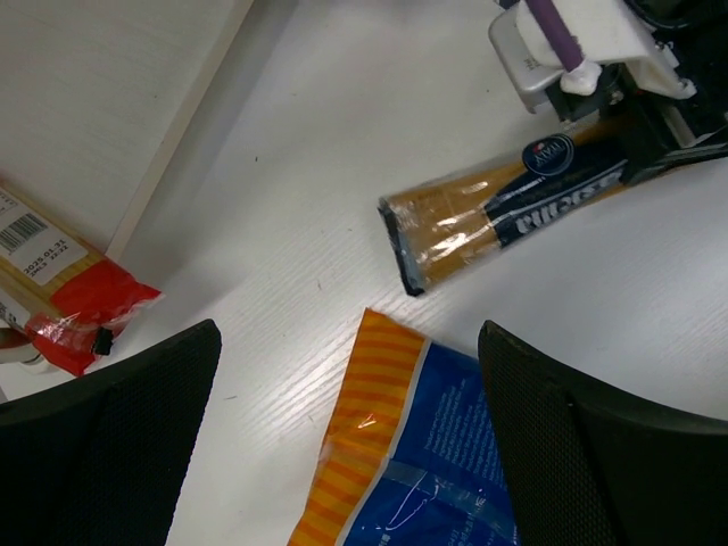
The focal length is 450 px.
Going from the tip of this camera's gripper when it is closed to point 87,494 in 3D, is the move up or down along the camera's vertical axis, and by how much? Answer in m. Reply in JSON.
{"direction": "down", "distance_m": 0.022}

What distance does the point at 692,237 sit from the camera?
1.017 feet

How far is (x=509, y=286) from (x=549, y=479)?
0.252 metres

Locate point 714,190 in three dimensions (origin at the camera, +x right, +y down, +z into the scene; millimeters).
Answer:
(246, -61, 310)

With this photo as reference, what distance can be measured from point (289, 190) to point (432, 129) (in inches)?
4.89

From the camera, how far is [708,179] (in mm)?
311

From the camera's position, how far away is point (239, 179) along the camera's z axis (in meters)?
0.374

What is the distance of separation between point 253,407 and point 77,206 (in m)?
0.198

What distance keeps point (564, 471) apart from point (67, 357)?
290mm

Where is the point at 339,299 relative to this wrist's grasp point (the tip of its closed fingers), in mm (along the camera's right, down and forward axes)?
(-13, 1, 200)

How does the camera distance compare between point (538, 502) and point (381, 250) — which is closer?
point (538, 502)

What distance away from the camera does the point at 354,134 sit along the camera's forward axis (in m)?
0.360

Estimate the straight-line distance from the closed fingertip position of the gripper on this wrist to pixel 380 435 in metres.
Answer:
0.149

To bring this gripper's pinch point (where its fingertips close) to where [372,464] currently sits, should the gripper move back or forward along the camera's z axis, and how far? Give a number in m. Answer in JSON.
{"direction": "forward", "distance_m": 0.114}

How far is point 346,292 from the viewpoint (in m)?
0.349

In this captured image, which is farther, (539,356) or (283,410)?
(283,410)

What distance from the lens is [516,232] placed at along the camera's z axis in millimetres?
292

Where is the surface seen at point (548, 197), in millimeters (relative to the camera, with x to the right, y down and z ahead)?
(118, -51, 283)

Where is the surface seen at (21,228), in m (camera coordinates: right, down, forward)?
(-0.229, -0.033, 0.295)

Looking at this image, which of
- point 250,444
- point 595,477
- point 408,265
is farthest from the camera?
point 250,444

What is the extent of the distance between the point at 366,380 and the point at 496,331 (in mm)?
182

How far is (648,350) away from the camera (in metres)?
0.308

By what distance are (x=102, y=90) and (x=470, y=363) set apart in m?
0.329

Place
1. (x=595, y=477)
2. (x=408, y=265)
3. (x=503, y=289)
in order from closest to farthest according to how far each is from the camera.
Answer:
(x=595, y=477) < (x=408, y=265) < (x=503, y=289)

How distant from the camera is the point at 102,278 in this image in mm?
284

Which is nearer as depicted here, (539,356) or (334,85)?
(539,356)

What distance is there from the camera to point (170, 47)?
0.318 m
